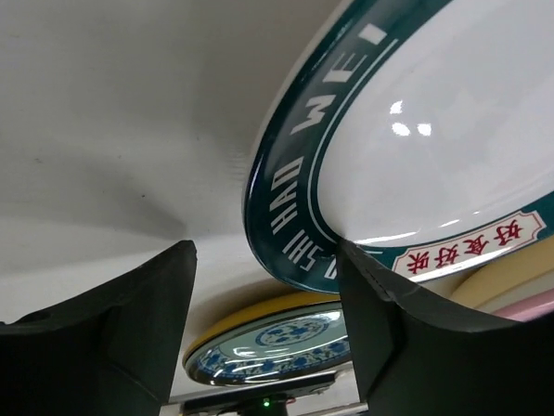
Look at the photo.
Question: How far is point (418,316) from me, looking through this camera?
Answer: 2.8 inches

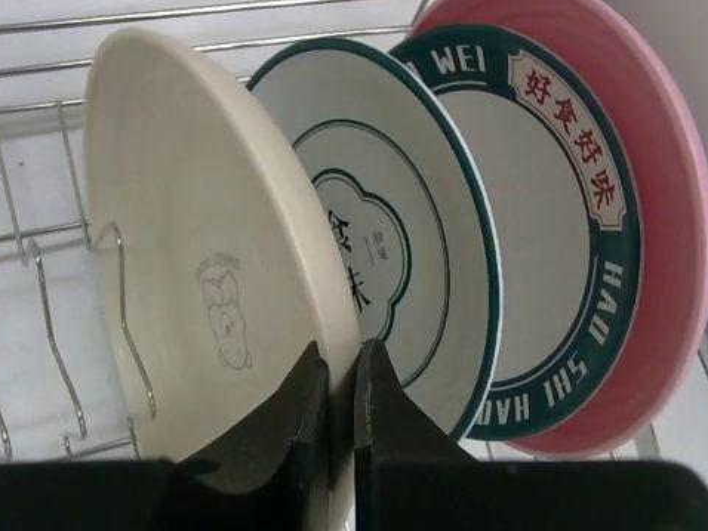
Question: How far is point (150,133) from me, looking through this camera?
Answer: 7.2 inches

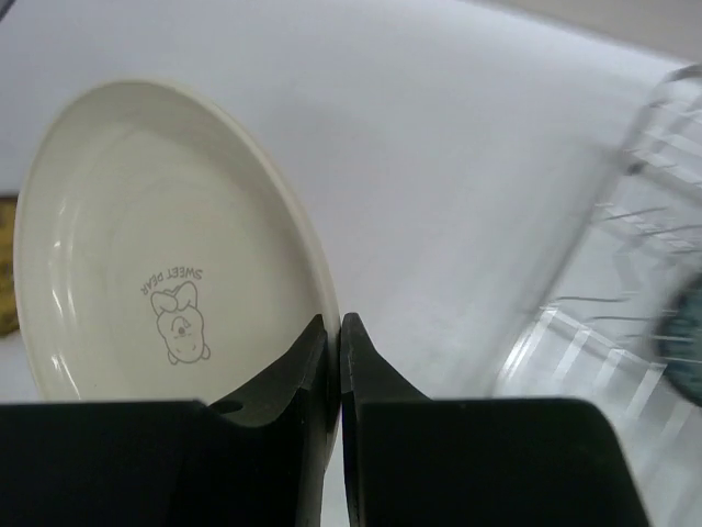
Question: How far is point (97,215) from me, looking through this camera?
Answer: 8.0 inches

